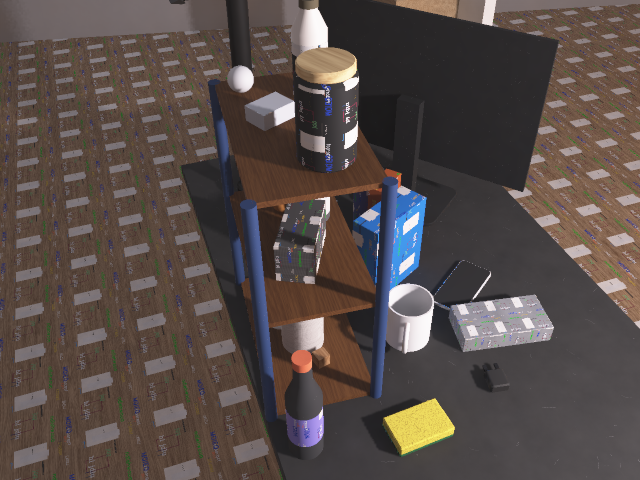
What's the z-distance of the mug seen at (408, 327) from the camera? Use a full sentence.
Judging by eye, the mug seen at (408, 327) is 118 centimetres from the camera.

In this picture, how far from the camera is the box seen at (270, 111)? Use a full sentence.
The estimated depth of the box seen at (270, 111) from the camera is 96 centimetres.

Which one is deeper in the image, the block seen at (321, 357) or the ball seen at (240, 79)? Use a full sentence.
Of the ball seen at (240, 79) and the block seen at (321, 357), the camera is farther from the block.

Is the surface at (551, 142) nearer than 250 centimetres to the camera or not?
no

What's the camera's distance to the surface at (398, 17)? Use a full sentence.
The z-distance from the camera to the surface at (398, 17) is 135 centimetres.

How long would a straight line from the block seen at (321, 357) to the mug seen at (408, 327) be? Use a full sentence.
From the block seen at (321, 357) to the mug seen at (408, 327) it is 17 centimetres.

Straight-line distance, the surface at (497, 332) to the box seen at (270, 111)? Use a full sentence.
A straight line from the surface at (497, 332) to the box seen at (270, 111) would be 62 centimetres long.

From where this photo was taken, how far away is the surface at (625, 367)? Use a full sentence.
From the viewpoint of this photo, the surface at (625, 367) is 121 centimetres away.

